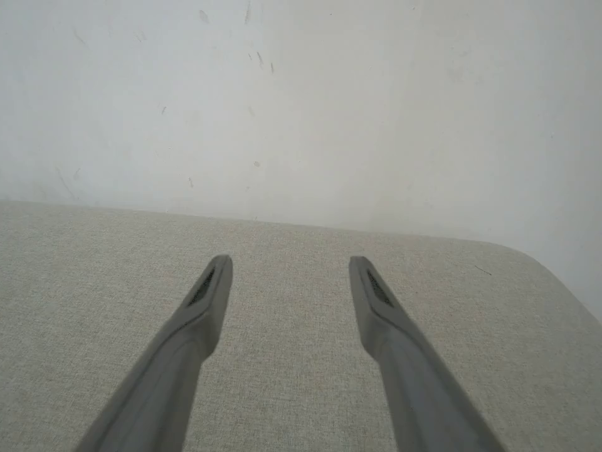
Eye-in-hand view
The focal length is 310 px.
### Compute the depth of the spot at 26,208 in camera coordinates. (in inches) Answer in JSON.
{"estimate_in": 17.6}

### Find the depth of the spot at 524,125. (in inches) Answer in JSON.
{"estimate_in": 18.6}

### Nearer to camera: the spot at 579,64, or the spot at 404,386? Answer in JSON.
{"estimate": "spot at 404,386"}

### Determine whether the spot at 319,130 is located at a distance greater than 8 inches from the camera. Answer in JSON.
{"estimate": true}

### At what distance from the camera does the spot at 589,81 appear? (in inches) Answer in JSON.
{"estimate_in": 16.9}

